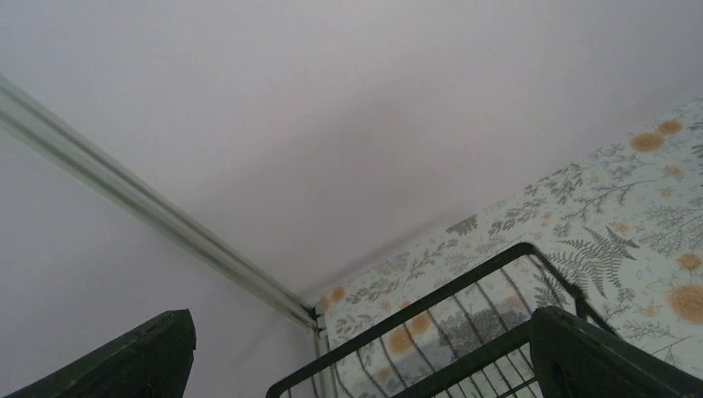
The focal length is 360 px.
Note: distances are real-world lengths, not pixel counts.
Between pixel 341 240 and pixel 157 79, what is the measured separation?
35.9cm

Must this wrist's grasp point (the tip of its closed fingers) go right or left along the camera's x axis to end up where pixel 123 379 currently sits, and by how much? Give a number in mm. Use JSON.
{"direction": "left", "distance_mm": 46}

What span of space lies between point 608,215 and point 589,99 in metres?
0.172

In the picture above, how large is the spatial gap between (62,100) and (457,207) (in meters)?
0.558

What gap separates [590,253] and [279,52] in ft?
1.603

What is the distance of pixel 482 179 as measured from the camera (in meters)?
0.585

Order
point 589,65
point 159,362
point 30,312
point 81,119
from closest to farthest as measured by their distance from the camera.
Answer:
1. point 159,362
2. point 30,312
3. point 81,119
4. point 589,65

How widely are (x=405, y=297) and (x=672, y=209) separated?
39.4cm

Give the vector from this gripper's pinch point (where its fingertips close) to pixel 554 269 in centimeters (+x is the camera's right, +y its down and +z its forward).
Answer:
(15.2, 2.0, 17.7)

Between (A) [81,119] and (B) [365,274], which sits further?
(B) [365,274]

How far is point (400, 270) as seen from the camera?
0.635m

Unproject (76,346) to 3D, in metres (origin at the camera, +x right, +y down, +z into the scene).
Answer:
(-0.242, 0.130, 0.310)

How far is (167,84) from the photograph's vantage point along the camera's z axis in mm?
395

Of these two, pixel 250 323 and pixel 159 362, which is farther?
pixel 250 323

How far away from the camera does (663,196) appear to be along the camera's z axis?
49.6 cm

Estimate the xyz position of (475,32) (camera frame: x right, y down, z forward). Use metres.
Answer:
(0.146, -0.197, 0.425)

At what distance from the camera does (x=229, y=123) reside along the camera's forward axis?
0.438m

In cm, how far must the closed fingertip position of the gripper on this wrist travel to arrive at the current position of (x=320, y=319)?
61.4

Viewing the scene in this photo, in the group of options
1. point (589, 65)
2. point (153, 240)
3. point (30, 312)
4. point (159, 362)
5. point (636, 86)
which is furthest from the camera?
point (636, 86)

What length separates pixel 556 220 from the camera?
0.550 m

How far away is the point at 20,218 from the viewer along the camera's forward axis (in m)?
0.322

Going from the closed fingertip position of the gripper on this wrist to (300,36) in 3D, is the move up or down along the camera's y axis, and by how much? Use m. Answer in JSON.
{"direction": "up", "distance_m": 0.211}

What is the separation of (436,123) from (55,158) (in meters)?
0.454

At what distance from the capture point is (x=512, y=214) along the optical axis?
0.595m

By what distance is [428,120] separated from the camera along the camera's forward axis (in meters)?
0.493

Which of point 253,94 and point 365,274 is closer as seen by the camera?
point 253,94

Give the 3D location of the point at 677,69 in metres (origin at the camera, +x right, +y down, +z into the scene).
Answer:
(0.475, -0.188, 0.520)
